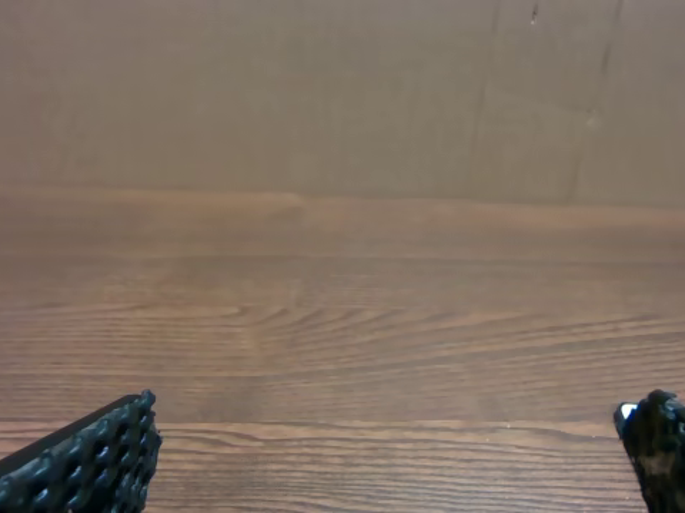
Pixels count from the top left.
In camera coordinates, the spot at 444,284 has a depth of 439 millimetres.
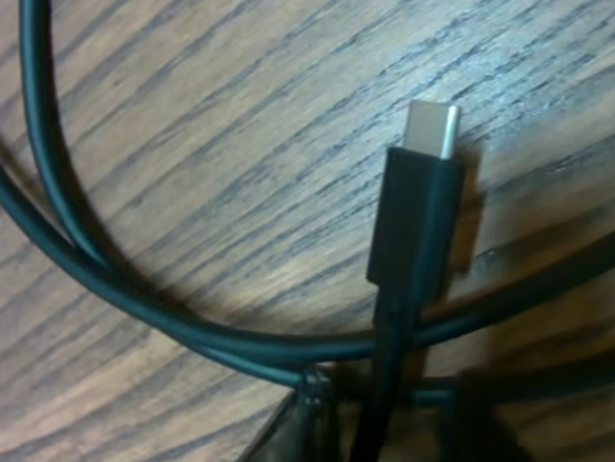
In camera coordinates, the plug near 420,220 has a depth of 77 millimetres.
